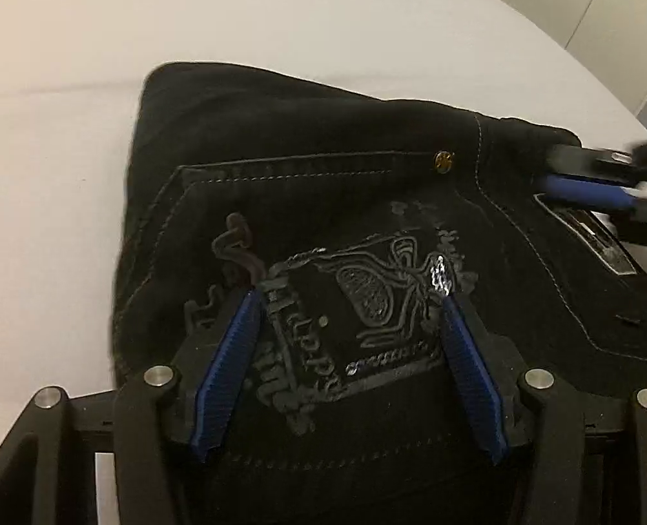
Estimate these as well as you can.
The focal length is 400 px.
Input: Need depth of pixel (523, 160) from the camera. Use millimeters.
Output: The estimated depth of pixel (523, 160) from the camera is 176 mm.
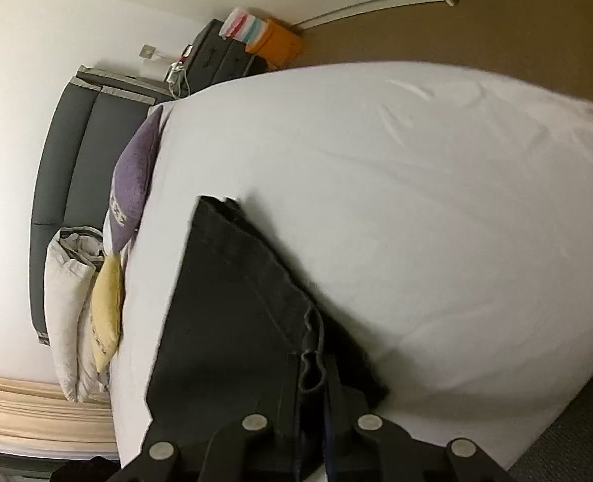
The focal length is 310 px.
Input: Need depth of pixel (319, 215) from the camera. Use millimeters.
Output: The estimated depth of pixel (319, 215) from the camera is 184 mm.
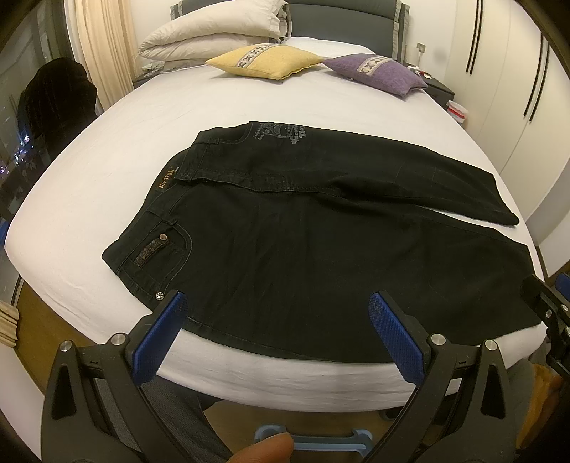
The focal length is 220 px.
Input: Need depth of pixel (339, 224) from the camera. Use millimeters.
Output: The estimated depth of pixel (339, 224) from the camera is 313 mm.
